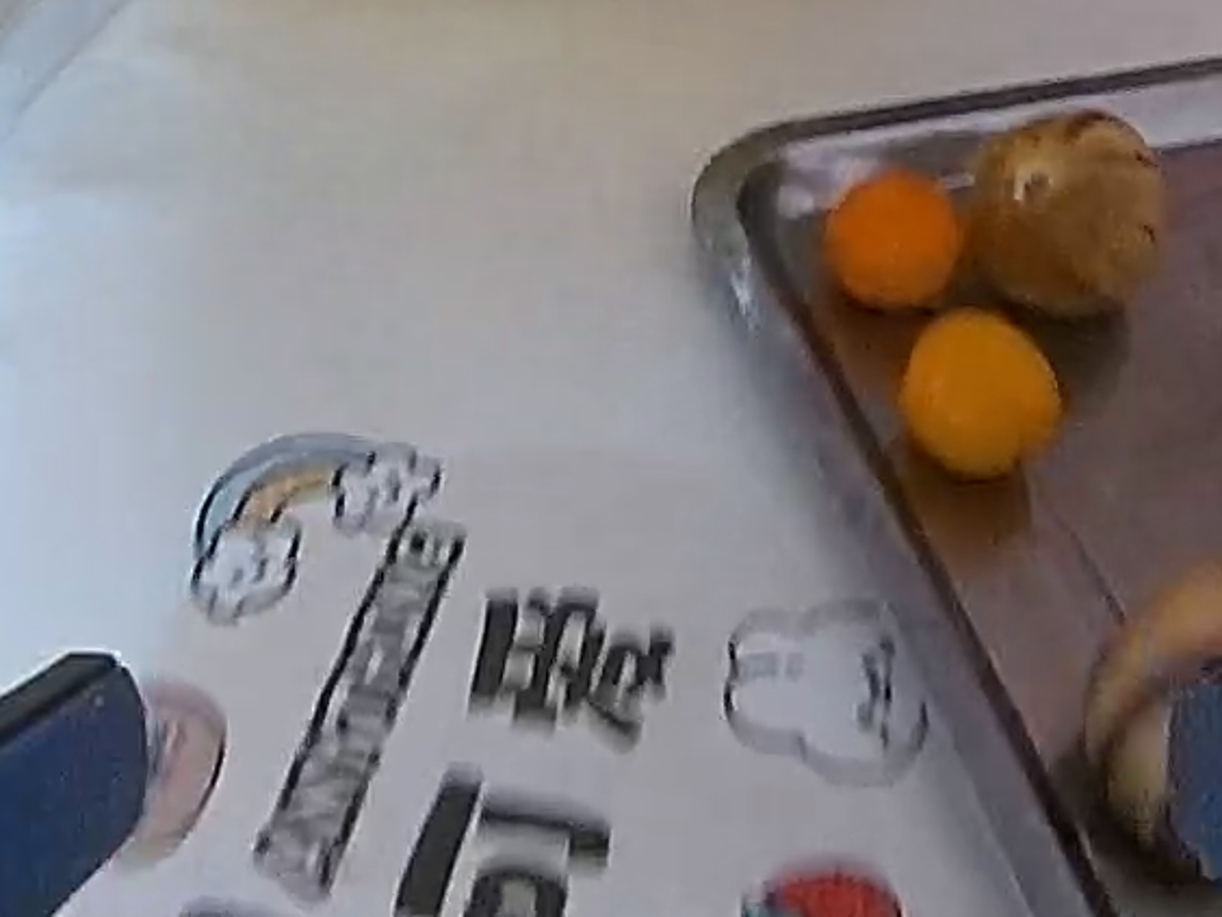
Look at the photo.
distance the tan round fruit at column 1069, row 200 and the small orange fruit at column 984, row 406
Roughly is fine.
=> 6 centimetres.
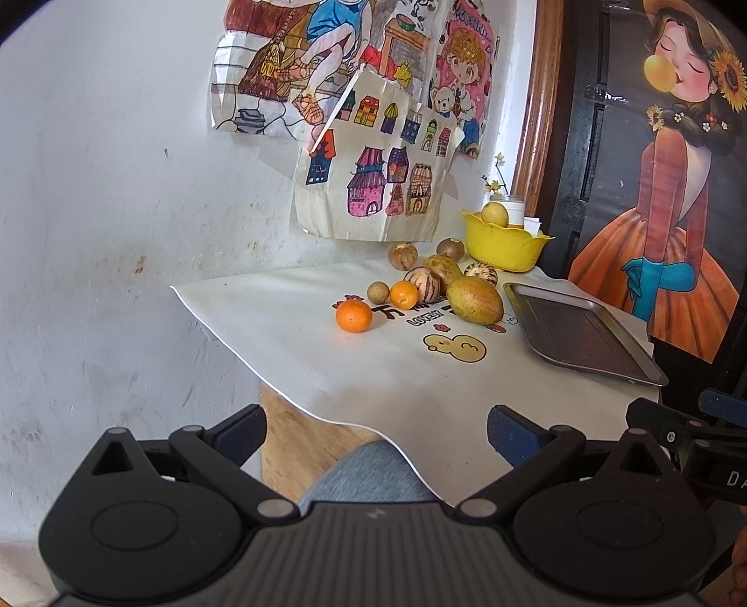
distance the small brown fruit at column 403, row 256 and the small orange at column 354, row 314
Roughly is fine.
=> 26 centimetres.
